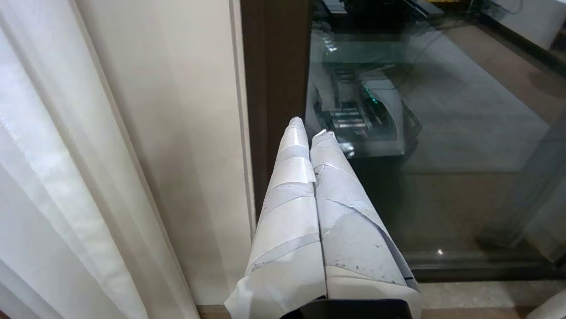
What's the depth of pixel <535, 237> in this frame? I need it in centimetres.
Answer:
90.7
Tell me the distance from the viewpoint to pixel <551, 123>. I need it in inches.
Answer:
24.5
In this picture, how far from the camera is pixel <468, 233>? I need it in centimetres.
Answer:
88.5
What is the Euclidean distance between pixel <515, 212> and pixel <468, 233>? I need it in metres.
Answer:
0.130
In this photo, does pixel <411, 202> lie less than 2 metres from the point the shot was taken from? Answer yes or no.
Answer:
Yes
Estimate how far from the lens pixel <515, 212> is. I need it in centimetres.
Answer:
82.1
